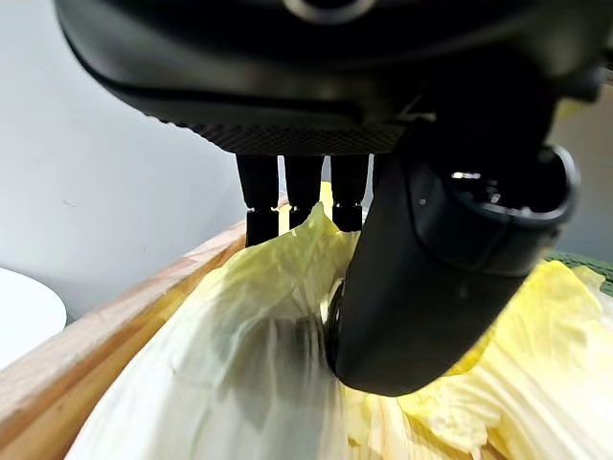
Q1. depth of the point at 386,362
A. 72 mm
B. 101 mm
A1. A.

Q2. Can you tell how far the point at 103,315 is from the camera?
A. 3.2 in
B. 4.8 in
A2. B.

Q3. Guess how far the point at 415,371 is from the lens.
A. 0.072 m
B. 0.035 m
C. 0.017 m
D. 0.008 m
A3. A.

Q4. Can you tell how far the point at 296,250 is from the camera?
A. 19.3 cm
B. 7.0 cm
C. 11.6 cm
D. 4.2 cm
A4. C.

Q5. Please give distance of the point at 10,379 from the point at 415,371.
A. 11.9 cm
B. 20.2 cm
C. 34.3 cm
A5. A.

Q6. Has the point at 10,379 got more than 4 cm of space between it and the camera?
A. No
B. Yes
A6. B.

